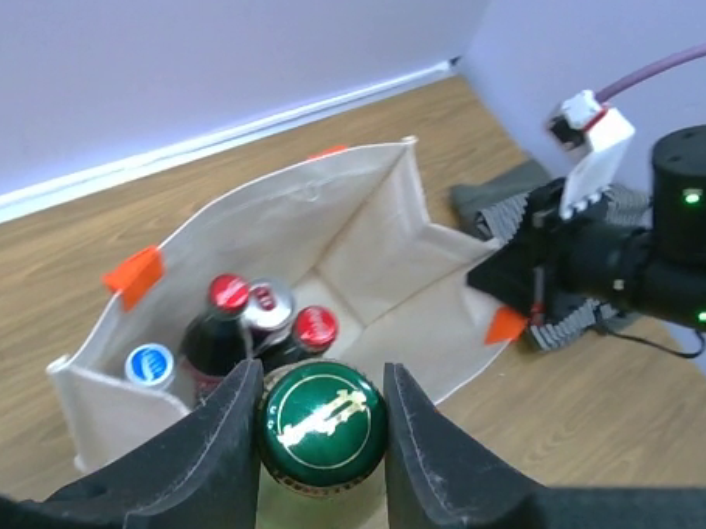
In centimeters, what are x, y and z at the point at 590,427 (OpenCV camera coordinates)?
(28.9, 19.8, 72.8)

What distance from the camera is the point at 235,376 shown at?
0.131 meters

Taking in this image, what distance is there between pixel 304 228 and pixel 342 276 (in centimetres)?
13.3

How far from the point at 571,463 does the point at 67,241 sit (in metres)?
0.621

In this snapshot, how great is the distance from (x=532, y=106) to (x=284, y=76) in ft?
1.311

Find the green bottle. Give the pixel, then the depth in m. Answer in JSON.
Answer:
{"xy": [321, 425], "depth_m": 0.098}

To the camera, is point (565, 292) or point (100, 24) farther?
point (100, 24)

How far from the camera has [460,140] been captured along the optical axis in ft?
2.981

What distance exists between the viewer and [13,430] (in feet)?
1.791

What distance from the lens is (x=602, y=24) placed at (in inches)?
31.91

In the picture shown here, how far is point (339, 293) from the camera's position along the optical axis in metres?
0.698

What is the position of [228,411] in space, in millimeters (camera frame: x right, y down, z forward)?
(-22, 26, 106)

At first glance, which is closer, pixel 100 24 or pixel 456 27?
pixel 100 24

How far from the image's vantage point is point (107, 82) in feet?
2.040

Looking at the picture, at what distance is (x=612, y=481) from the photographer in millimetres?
700

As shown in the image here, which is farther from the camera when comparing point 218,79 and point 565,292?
point 218,79

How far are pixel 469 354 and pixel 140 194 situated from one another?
426 mm

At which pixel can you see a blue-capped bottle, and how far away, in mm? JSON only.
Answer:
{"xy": [149, 366], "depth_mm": 403}

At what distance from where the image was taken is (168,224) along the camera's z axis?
699 mm
